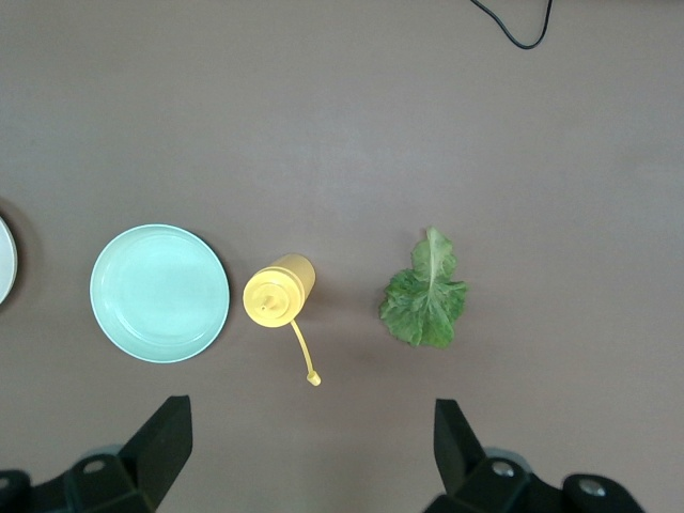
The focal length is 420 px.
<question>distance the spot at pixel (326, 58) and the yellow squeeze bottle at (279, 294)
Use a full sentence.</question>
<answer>Between the spot at pixel (326, 58) and the yellow squeeze bottle at (279, 294), the distance is 344 millimetres.</answer>
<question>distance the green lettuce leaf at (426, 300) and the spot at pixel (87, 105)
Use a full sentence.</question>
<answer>Between the green lettuce leaf at (426, 300) and the spot at pixel (87, 105), the distance is 552 millimetres.</answer>
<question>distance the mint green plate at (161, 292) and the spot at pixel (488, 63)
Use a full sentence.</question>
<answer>Between the mint green plate at (161, 292) and the spot at pixel (488, 63), the distance is 560 millimetres.</answer>
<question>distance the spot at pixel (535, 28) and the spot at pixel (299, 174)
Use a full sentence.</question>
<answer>Between the spot at pixel (535, 28) and the spot at pixel (299, 174), the distance is 378 millimetres.</answer>
